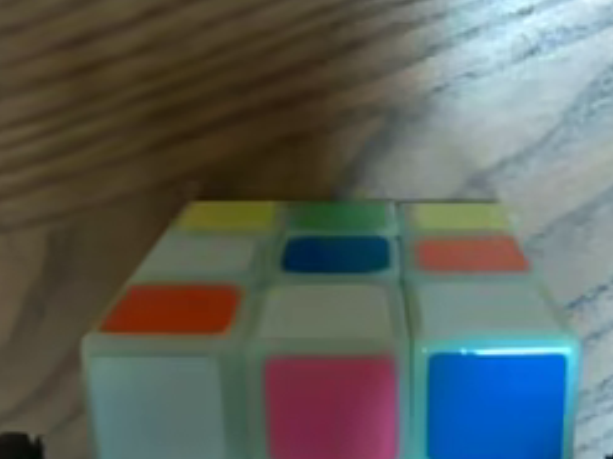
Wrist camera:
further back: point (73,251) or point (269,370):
point (73,251)
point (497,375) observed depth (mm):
92
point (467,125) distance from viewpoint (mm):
137
